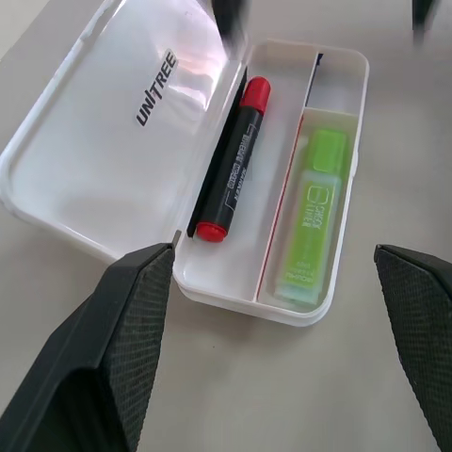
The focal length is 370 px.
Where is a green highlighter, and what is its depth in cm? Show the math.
Location: (301, 275)
Edges: (292, 211), (335, 221)
Size in the image = √((335 - 292)² + (221 - 211)²) = 44 px
True size ≈ 2.4 cm
Depth = focal length · true size / size in the image = 370 · 2.4 / 44 = 20.2 cm
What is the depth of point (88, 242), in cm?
16.5
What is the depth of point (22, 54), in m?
0.311
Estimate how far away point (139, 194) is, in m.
0.194
